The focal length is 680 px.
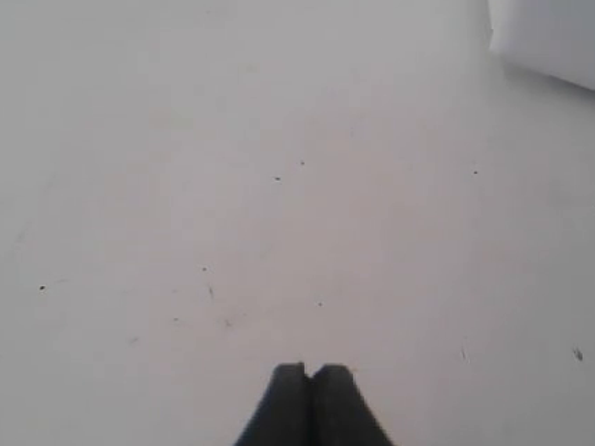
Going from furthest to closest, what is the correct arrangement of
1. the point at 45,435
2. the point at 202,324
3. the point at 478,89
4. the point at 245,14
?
1. the point at 245,14
2. the point at 478,89
3. the point at 202,324
4. the point at 45,435

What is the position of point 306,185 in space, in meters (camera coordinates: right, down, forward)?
(0.004, -0.017, 0.318)

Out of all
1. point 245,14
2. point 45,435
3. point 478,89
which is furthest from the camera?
point 245,14

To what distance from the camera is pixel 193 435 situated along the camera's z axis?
234 mm

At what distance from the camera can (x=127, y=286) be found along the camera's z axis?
0.280 meters

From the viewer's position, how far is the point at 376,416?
23.6 centimetres

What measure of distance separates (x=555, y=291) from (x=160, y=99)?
0.221m

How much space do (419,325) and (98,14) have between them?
29.4cm

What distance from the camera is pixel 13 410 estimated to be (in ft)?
0.795

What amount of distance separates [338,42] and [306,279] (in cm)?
17.8

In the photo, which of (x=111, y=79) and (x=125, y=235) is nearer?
(x=125, y=235)

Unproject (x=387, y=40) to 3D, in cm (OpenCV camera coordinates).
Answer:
(5.2, -10.6, 39.9)

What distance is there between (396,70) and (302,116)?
6.5 cm

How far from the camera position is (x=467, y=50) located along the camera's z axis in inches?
15.35

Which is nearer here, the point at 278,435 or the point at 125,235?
the point at 278,435

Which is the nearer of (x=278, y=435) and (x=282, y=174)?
(x=278, y=435)

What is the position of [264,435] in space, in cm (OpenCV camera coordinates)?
(-0.4, 2.8, 9.0)

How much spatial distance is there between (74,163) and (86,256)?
63mm

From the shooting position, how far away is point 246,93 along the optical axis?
0.369 metres

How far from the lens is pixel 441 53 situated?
38.9 cm

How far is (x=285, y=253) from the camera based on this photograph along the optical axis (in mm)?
289

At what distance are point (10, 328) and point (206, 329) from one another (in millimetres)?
76

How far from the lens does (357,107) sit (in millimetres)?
357
